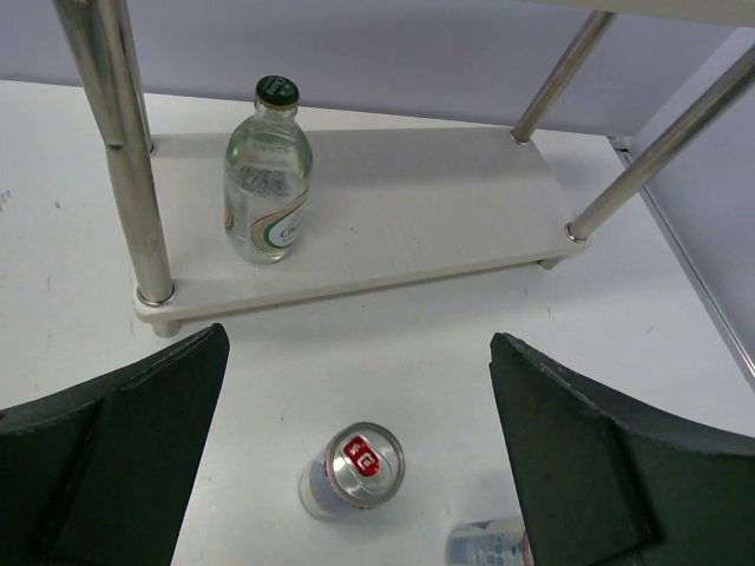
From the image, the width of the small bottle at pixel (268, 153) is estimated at 6.2 cm.
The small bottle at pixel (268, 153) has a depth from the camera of 31.7 cm.
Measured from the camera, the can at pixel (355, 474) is 28.4 cm away.
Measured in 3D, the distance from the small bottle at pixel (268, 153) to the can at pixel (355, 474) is 21.9 cm.
